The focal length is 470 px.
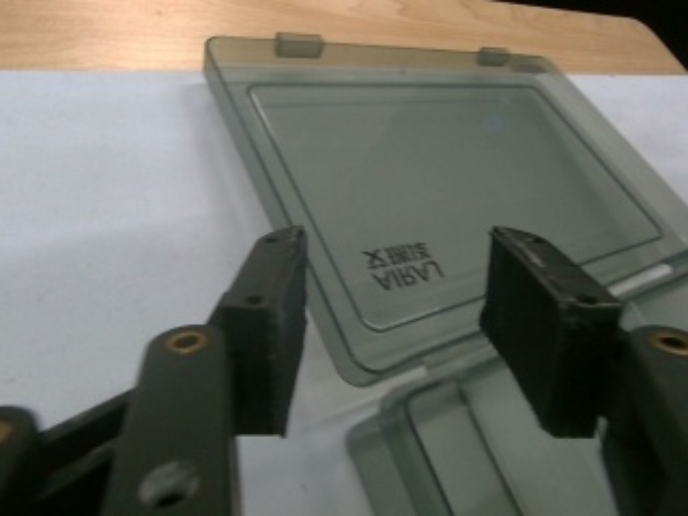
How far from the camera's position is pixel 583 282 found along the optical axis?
0.079 metres

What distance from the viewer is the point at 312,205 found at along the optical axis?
17.3cm

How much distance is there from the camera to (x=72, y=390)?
0.119 m

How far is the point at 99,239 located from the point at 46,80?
0.213 ft

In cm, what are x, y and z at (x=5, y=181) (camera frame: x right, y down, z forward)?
(-10.0, -2.3, 13.8)

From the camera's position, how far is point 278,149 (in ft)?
0.593

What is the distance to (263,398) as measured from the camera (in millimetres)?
72

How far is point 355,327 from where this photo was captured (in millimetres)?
149

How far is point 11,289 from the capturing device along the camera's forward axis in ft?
0.409

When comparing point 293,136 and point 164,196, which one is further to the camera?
point 293,136

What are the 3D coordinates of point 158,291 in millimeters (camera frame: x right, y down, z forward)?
(-55, 10, 139)

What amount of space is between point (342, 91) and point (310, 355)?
4.94 inches

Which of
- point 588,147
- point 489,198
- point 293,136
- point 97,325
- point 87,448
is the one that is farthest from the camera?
point 588,147

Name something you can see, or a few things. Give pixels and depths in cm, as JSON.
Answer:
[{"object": "lid", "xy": [433, 183], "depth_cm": 20.3}]

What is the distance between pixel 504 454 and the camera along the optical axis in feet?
0.497

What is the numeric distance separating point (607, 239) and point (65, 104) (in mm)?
241

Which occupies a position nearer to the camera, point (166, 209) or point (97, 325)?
point (97, 325)

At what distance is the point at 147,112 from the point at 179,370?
13.3cm
